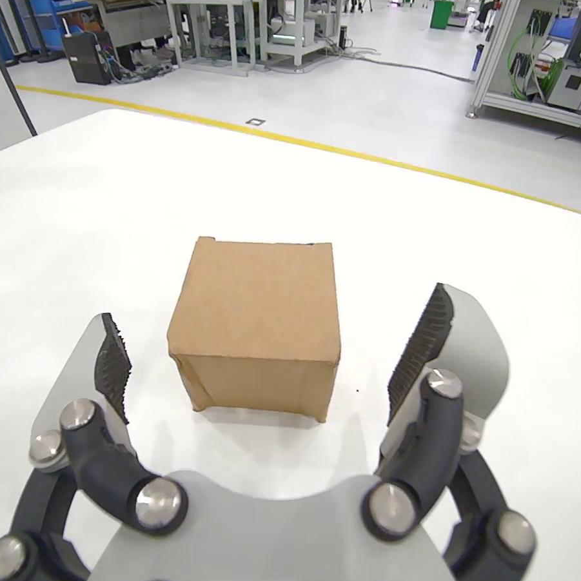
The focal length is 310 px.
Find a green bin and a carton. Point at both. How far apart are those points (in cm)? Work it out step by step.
Green bin: at (441, 11), depth ≈ 459.2 cm
Carton: at (255, 324), depth ≈ 15.7 cm
Difference across the image ≈ 532.7 cm
Depth difference = 459.2 - 15.7 = 443.5 cm
Straight-line distance = sqrt(difference across the image^2 + depth difference^2) = sqrt(532.7^2 + 443.5^2) = 693.2 cm
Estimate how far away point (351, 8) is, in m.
4.86
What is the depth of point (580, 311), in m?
0.26
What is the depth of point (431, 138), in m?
2.07
